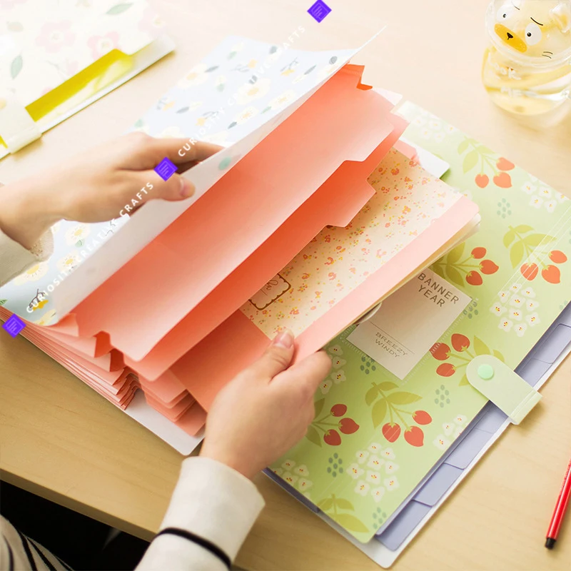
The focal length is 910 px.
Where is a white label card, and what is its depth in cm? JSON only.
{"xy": [410, 322], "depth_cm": 71.6}
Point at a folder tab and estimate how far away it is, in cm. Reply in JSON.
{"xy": [502, 387], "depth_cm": 68.6}
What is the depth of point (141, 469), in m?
0.69
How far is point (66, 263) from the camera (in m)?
0.74
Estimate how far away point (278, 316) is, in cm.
69.2
